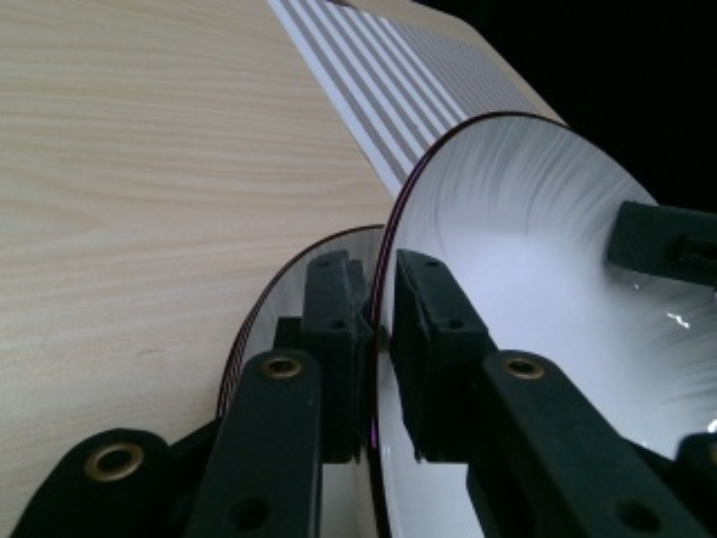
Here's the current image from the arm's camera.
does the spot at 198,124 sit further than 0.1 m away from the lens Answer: Yes.
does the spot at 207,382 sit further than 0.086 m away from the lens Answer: Yes.
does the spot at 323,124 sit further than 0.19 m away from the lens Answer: Yes.
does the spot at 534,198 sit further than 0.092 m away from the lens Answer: Yes.
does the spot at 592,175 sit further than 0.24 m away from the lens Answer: No.
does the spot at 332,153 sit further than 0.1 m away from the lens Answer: Yes.
